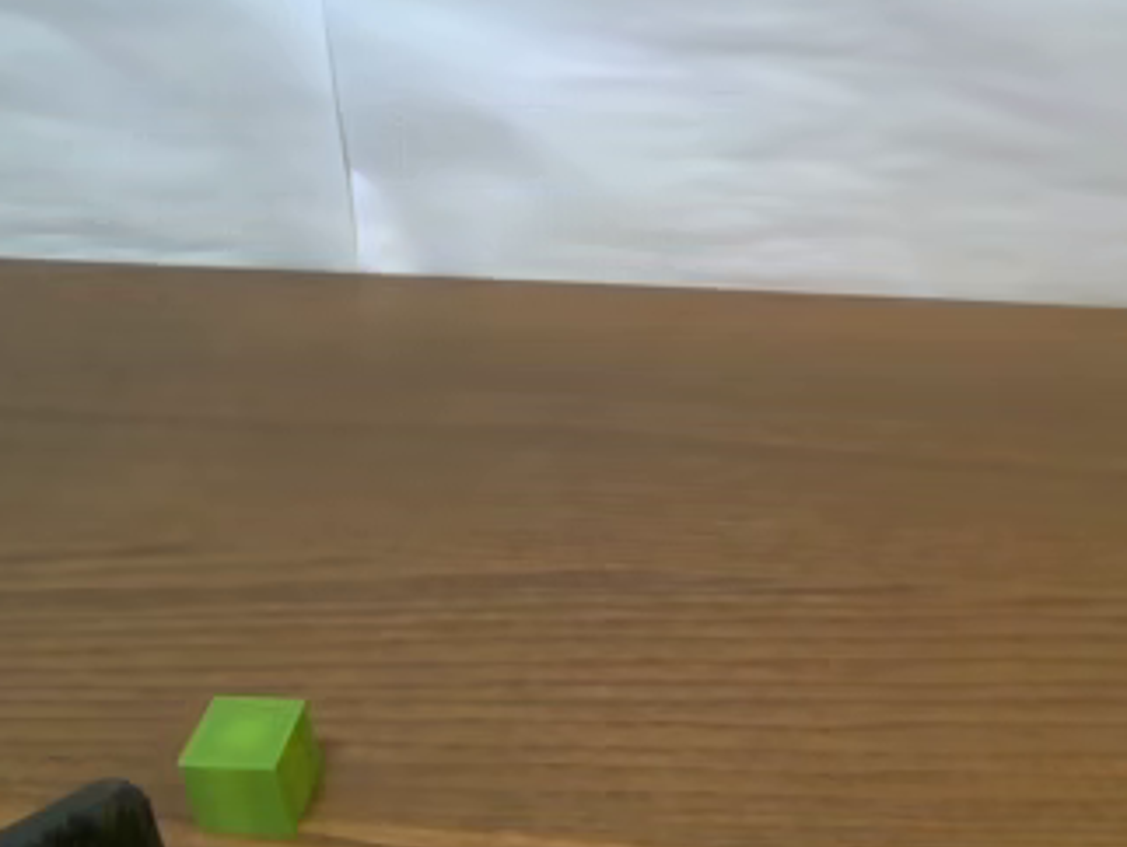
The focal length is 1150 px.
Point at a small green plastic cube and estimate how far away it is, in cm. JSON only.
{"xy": [253, 754], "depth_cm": 30.0}
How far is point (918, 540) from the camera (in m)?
0.439
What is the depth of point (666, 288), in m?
0.640
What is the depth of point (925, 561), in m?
0.428
